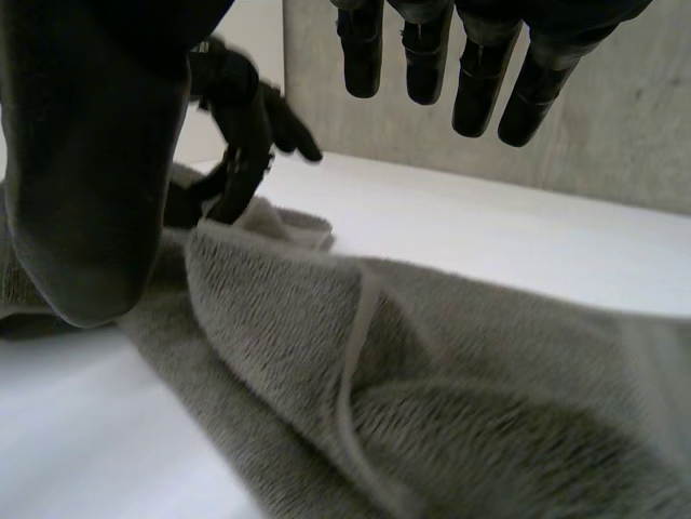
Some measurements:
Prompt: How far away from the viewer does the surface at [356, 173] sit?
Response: ~0.748 m

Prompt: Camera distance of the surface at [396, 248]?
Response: ~0.436 m

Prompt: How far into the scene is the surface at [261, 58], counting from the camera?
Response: ~0.872 m

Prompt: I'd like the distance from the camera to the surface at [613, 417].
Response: ~0.215 m

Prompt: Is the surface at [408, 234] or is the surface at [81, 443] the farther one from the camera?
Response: The surface at [408, 234]

